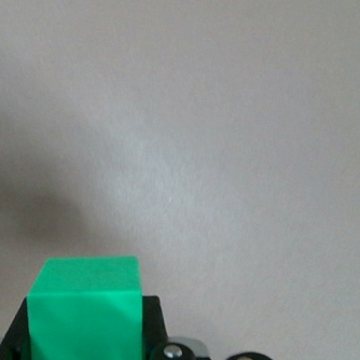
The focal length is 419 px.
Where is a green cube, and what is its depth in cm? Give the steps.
Position in the image: (86, 332)
Endpoints: (28, 328), (141, 326)
Apparent size = sqrt((141 - 28)**2 + (328 - 326)**2) = 113 px
Real size ~ 3.5 cm
Distance = focal length * real size / apparent size = 419 * 3.5 / 113 = 13.0 cm
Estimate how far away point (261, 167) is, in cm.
25.2
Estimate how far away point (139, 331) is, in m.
0.13
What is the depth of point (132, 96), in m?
0.24
